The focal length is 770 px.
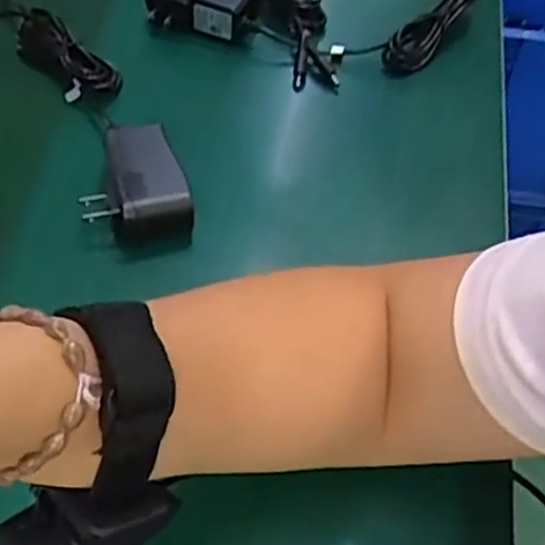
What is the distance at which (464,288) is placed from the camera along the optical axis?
291 millimetres

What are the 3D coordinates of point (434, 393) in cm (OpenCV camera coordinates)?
(6.4, 4.8, 30.6)

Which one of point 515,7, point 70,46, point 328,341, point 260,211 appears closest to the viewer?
point 328,341

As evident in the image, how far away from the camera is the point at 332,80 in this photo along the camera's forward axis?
1.719ft

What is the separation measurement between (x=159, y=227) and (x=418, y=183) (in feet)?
1.066

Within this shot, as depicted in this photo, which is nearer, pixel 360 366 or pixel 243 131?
pixel 360 366

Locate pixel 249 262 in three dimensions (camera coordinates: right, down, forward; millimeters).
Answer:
(-24, -11, 784)

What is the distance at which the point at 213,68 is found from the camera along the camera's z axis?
1.848 ft

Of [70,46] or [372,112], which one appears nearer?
[70,46]

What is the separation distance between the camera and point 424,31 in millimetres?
531

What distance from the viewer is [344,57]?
21.26 inches

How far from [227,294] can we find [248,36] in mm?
300

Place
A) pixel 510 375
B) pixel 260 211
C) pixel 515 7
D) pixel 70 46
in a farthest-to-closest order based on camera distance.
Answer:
pixel 515 7 > pixel 260 211 > pixel 70 46 > pixel 510 375

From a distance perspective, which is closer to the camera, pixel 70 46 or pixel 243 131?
pixel 70 46

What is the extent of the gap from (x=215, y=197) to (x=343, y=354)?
16.82 inches

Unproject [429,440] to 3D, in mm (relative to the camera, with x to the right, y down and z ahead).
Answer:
(64, 68, 315)

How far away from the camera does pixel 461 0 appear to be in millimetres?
541

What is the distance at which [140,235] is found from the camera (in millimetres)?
431

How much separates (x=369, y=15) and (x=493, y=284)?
658mm

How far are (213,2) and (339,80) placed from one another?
102mm

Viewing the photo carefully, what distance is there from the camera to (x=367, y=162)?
2.114 feet

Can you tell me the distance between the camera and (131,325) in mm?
235

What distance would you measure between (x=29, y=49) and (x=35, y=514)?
373 mm
